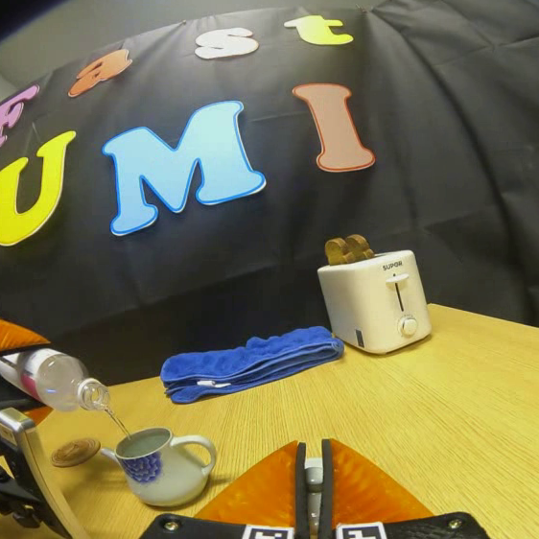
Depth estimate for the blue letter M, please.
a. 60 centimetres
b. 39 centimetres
a
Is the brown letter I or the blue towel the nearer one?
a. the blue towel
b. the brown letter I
a
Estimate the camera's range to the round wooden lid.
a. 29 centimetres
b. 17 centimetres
a
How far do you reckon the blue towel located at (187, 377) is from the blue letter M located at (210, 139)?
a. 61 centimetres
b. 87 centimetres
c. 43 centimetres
a
